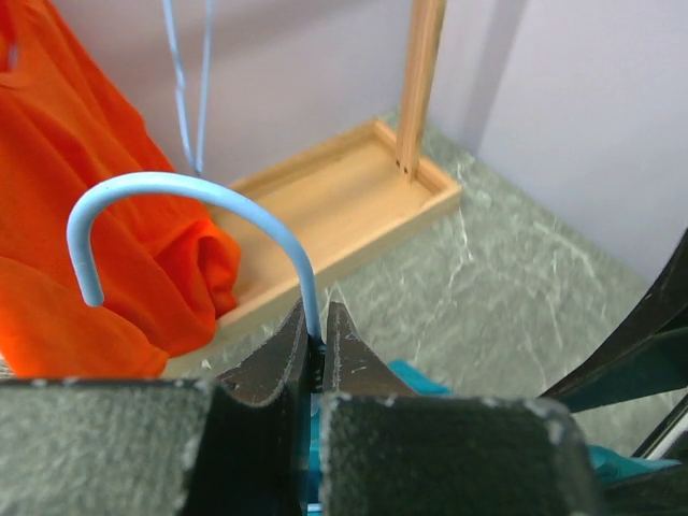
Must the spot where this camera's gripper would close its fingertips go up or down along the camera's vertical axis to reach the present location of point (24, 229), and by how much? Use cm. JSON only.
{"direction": "up", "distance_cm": 3.7}

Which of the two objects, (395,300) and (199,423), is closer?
(199,423)

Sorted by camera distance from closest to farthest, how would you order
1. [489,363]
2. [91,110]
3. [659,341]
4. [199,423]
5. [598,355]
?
1. [199,423]
2. [659,341]
3. [598,355]
4. [91,110]
5. [489,363]

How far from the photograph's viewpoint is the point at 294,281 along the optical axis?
591 millimetres

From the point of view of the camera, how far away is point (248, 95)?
701mm

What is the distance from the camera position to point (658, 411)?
0.530m

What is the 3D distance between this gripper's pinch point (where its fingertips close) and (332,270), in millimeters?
474

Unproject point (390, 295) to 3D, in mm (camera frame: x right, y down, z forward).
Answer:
(73, 52, 636)

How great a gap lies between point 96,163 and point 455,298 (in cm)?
48.8

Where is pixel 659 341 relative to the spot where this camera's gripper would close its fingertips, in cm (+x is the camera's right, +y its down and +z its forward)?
(13.4, 1.5, 1.8)

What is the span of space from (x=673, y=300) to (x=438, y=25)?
0.494 metres

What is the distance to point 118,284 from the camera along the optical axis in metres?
0.371

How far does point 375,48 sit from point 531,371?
2.024 feet

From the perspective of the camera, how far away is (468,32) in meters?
0.722

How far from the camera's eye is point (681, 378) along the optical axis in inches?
7.53

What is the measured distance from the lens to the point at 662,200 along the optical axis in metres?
0.588

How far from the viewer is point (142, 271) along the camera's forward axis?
0.405 metres

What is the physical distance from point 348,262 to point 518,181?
388mm

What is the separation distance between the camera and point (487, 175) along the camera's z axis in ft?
2.563

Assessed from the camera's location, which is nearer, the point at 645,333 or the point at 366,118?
the point at 645,333

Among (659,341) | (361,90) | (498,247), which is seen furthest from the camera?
(361,90)

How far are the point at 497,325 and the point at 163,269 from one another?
0.451 metres

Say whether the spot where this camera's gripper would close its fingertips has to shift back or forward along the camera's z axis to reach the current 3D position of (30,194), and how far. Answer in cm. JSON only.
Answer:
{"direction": "forward", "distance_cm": 12.6}

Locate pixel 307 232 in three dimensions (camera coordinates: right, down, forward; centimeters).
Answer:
(-5.8, -4.7, 70.2)

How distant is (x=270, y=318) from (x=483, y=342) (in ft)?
0.997

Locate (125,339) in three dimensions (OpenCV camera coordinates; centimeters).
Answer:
(-17.0, 6.1, 32.7)
